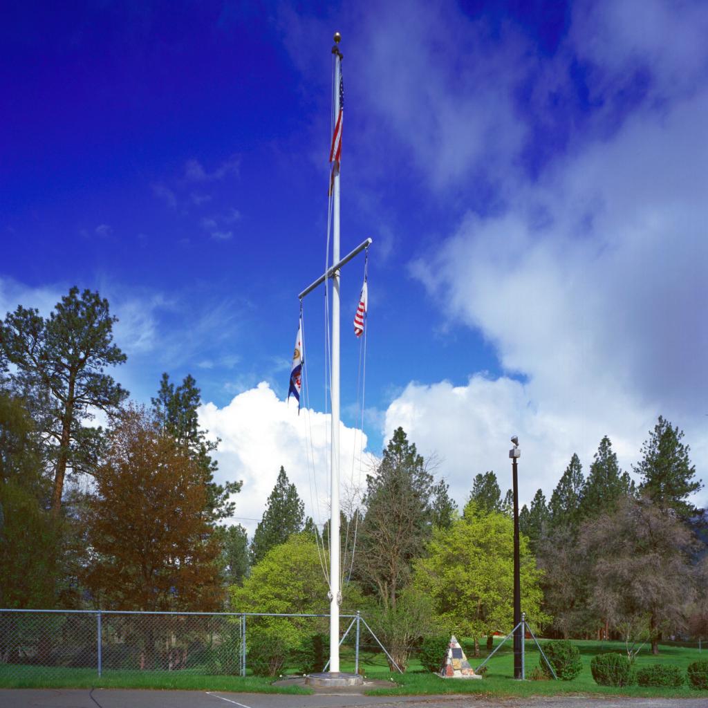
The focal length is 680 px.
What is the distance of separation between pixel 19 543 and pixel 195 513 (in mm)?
5796

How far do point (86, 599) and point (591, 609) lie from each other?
3153 cm

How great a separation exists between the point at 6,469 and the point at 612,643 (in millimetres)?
45324

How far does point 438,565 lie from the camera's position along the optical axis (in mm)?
39219

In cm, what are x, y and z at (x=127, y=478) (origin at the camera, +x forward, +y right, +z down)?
(2259, -755, 416)

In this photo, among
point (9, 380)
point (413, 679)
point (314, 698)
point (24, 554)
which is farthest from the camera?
point (9, 380)

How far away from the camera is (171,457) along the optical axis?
2369cm

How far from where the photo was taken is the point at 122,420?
27.1 m

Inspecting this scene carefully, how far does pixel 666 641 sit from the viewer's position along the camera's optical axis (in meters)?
56.4

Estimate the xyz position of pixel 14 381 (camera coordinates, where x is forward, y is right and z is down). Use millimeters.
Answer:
(29016, -14554, 1170)

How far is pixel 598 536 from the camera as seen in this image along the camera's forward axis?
44719 mm

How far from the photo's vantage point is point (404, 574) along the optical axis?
41.9 meters

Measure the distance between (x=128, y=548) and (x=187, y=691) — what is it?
1195 cm

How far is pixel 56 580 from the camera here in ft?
76.6

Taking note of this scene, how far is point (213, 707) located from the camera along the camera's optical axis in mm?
9664

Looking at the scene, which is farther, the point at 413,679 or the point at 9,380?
the point at 9,380

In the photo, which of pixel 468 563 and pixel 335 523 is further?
pixel 468 563

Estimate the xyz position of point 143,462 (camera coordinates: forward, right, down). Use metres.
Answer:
(23.05, -7.16, 3.68)

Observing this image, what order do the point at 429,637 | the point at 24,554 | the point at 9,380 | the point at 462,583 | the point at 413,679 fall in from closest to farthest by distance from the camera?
1. the point at 413,679
2. the point at 429,637
3. the point at 24,554
4. the point at 9,380
5. the point at 462,583

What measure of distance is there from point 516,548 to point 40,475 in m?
15.5

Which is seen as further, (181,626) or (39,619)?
(181,626)

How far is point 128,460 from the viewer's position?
23875mm

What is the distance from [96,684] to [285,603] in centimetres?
2457
